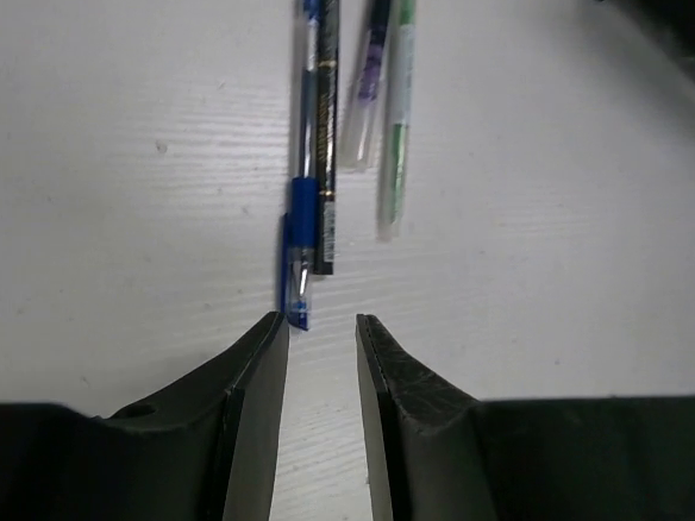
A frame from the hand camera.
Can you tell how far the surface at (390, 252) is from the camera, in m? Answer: Approximately 0.224m.
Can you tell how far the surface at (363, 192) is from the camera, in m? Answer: Approximately 0.219m.
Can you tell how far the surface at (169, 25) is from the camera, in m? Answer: Approximately 0.185m.
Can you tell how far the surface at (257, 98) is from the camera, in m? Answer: Approximately 0.199m.
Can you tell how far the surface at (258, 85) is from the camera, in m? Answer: Approximately 0.200m.
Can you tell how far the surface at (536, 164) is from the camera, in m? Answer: Approximately 0.266m.
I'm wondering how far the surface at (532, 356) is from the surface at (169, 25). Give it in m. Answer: Approximately 0.241m.
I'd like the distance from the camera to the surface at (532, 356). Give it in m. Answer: Approximately 0.260m.
